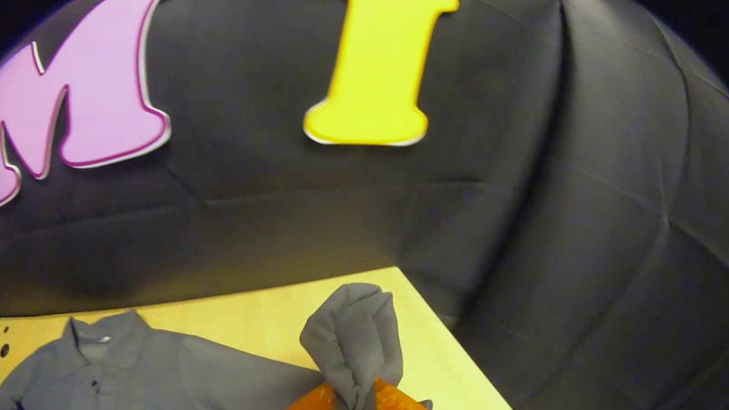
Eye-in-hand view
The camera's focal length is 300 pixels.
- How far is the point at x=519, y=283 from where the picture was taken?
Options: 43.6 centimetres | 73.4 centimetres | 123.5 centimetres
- 43.6 centimetres
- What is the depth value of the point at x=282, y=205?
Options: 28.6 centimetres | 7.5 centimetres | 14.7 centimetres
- 28.6 centimetres
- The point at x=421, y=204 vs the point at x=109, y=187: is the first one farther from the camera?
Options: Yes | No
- Yes
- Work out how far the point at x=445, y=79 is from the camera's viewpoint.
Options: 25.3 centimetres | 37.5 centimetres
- 25.3 centimetres
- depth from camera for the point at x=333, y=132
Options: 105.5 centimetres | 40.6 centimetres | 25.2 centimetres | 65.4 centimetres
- 25.2 centimetres
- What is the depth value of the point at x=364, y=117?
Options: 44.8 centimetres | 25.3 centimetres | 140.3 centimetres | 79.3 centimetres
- 25.3 centimetres
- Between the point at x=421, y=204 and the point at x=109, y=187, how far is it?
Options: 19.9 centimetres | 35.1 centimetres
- 35.1 centimetres
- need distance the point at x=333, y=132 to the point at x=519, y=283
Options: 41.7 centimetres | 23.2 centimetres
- 41.7 centimetres
